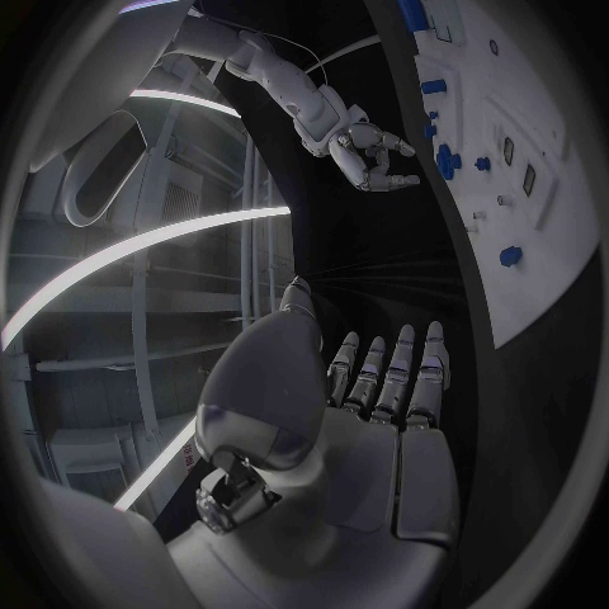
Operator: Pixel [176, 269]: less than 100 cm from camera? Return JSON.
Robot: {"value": false}
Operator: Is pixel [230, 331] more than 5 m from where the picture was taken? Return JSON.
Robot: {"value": false}
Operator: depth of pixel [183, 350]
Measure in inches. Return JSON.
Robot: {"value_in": 71.4}
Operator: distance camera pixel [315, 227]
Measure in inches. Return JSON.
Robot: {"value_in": 59.5}
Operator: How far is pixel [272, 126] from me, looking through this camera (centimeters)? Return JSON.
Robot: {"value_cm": 116.1}
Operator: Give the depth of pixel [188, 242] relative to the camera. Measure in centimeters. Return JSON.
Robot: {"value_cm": 194.2}
